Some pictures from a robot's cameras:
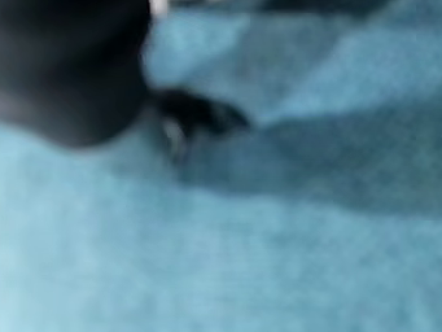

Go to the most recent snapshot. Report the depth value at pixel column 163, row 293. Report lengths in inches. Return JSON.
{"estimate_in": 3.8}
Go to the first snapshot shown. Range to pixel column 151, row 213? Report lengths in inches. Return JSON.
{"estimate_in": 3.8}
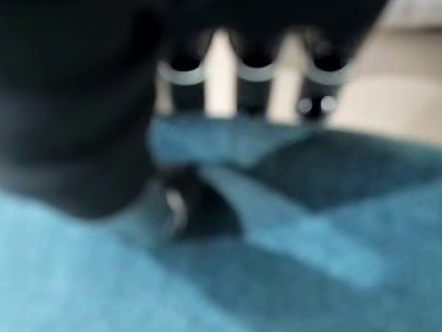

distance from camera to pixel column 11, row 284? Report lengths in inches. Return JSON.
{"estimate_in": 4.0}
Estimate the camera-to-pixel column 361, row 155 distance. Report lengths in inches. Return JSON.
{"estimate_in": 3.7}
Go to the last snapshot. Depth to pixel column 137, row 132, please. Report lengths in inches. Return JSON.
{"estimate_in": 2.5}
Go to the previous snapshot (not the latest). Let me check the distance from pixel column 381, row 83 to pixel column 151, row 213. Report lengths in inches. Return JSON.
{"estimate_in": 2.3}
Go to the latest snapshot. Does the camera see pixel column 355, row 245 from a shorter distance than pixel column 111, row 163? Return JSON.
{"estimate": false}
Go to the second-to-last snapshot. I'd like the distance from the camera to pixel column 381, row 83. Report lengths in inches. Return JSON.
{"estimate_in": 3.4}
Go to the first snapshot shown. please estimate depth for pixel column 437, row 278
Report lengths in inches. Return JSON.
{"estimate_in": 3.2}
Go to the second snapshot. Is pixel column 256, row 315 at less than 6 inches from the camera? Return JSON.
{"estimate": true}
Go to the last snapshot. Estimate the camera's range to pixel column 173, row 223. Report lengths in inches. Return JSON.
{"estimate_in": 3.6}
